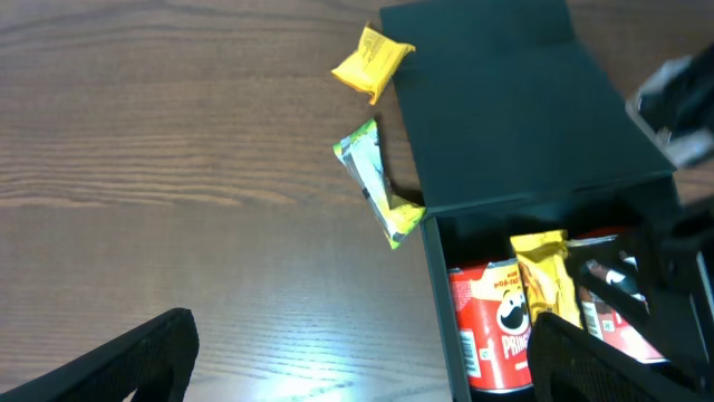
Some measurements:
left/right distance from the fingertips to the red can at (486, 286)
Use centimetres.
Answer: Right 10.4 cm
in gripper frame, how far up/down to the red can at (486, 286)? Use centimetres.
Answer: Down 12.0 cm
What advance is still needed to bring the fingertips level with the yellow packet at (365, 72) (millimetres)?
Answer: 322 mm
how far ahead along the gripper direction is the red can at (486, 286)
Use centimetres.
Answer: 16.4 cm
